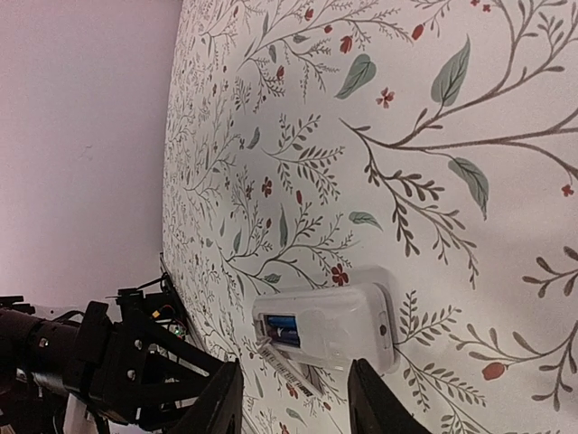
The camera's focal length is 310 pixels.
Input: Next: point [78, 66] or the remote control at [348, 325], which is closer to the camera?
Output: The remote control at [348, 325]
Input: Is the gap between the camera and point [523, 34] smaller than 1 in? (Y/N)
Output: N
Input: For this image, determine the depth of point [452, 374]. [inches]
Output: Approx. 4.4 in
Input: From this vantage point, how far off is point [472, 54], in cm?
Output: Approx. 9.8 cm
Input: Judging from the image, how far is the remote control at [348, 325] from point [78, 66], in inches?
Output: Approx. 32.8 in
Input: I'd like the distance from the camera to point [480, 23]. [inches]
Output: Approx. 3.6 in
